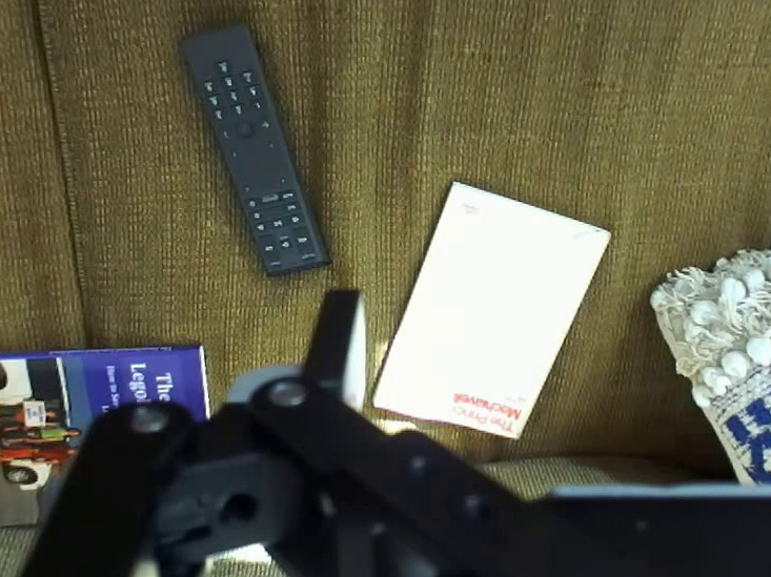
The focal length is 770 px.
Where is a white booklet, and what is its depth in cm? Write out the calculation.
Position in the image: (493, 311)
Edges: (412, 289), (561, 346)
Size in pixels = √((561 − 412)² + (346 − 289)²) = 160 px
True size ≈ 12.6 cm
Depth = focal length × true size ÷ size in pixels = 770 × 12.6 ÷ 160 = 60.6 cm
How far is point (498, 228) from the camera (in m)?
0.561
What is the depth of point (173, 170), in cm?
53.3
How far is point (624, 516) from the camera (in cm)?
9.2
